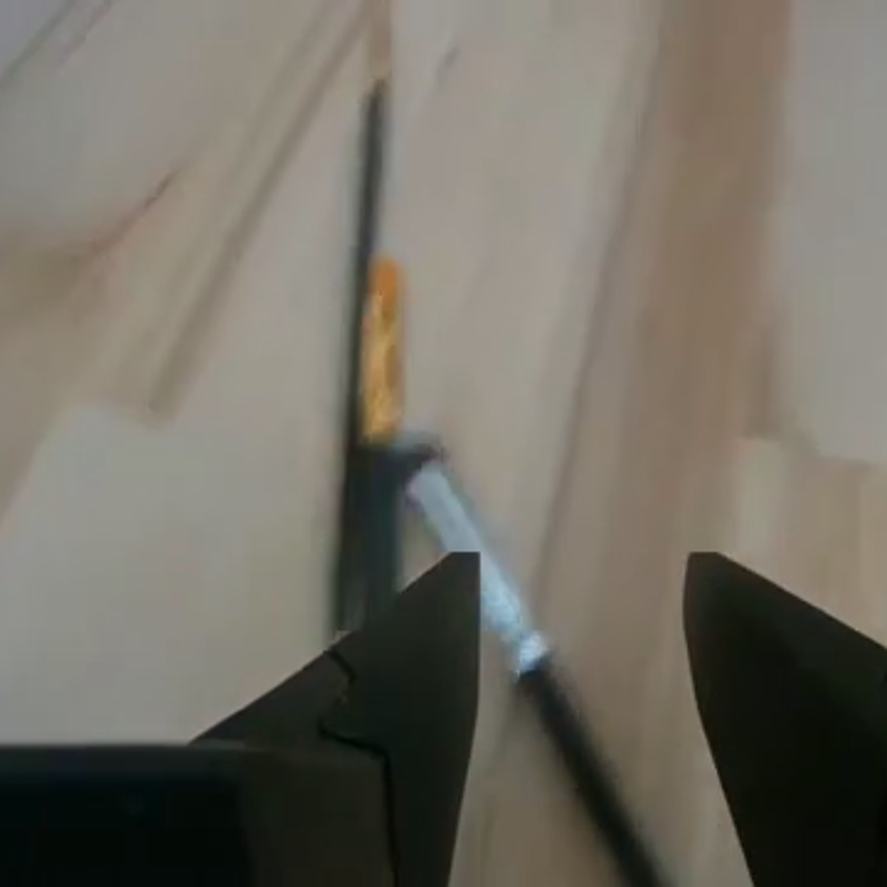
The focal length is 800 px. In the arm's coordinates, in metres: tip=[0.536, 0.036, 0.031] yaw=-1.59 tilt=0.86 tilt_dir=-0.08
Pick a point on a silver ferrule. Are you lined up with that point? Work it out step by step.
Silver ferrule: at (501, 599)
Going straight down, the gripper lands at: (569, 660)
Gap right in the picture ≈ -0.012 m
Gap up in the picture ≈ 0.010 m
Picture right, in the arm's axes = (cos(yaw), sin(yaw)) = (cos(-1.59), sin(-1.59)) = (-0.019, -1.000)
Picture up, in the arm's axes = (-sin(yaw), cos(yaw)) = (1.000, -0.019)
Move = gap right × picture right + gap up × picture up = -0.012 × (-0.019, -1.000) + 0.010 × (1.000, -0.019) = (0.010, 0.012) m
Target = tip + move = (0.536, 0.036) + (0.010, 0.012) = (0.546, 0.048) m
Distance to move = √(0.010² + 0.012²) = 0.016 m
Lined up (within 0.02 m)? 0.016 < 0.02, so yes
